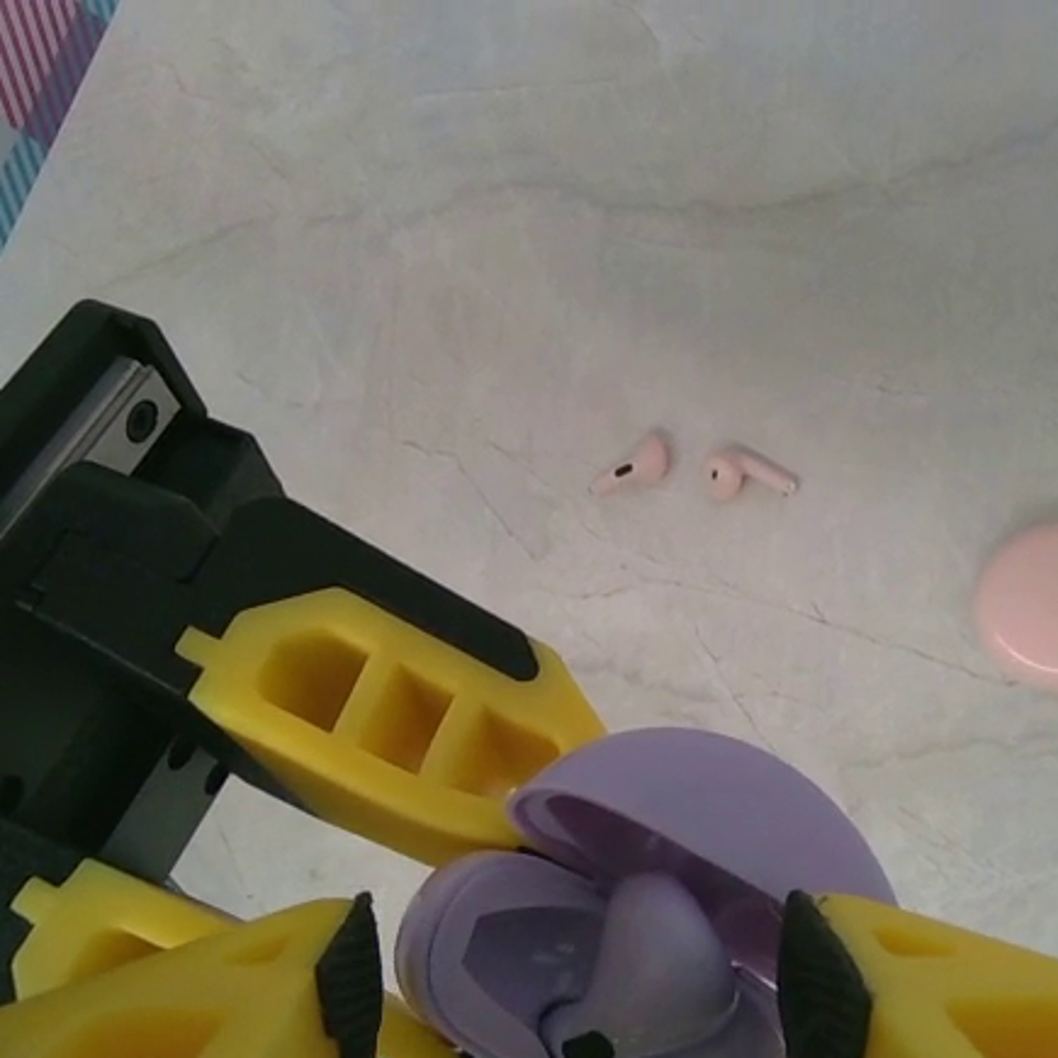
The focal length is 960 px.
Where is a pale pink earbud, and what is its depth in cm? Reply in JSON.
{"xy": [728, 468], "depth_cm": 33.1}
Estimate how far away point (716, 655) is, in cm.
33.5
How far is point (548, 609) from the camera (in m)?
0.367
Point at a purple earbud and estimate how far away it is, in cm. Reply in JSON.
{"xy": [662, 978], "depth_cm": 9.2}
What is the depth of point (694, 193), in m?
0.363
